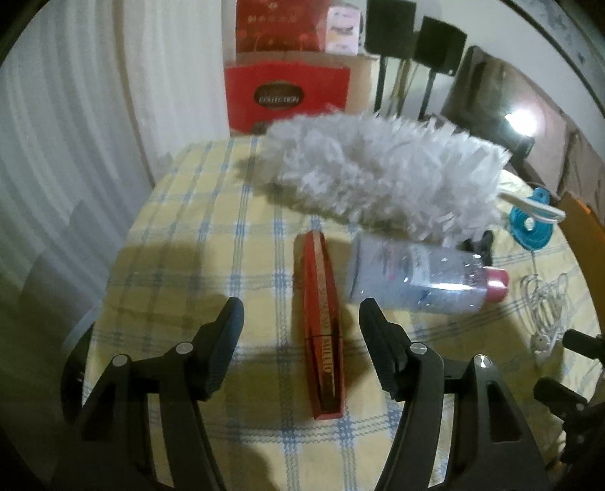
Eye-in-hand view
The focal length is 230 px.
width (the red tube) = 19 mm
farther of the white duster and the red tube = the white duster
